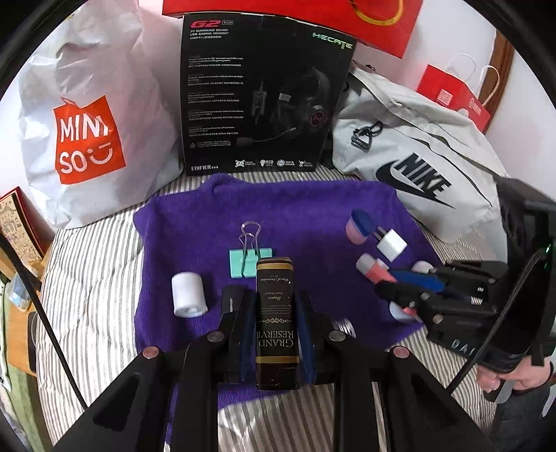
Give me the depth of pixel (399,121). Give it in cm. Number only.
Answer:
25.2
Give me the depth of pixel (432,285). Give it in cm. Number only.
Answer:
14.3
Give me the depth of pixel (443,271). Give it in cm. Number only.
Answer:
14.7
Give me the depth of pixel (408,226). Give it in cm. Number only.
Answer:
26.0
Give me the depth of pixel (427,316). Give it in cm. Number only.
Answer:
11.5
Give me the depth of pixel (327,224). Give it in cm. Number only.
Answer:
26.4
